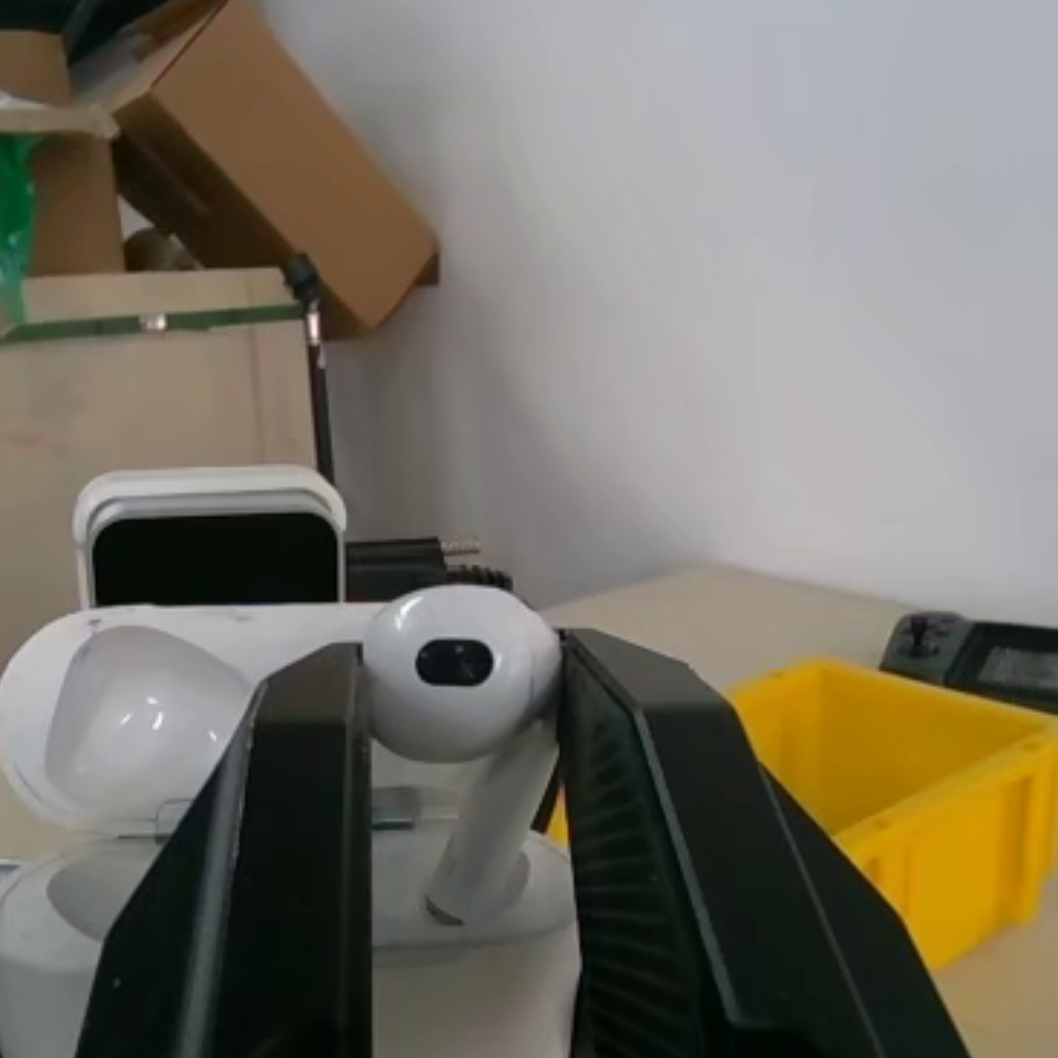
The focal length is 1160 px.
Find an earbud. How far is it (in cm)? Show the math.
Pixel: (459, 658)
Endpoints: (461, 586), (461, 762)
Span in the image = 762 − 586 = 176 px
Real span ≈ 1.5 cm
Distance from the camera = focal length × real span / span in the image = 1160 × 1.5 / 176 = 9.9 cm
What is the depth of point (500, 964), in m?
0.103
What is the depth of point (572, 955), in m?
0.106
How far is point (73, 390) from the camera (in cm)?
105.4
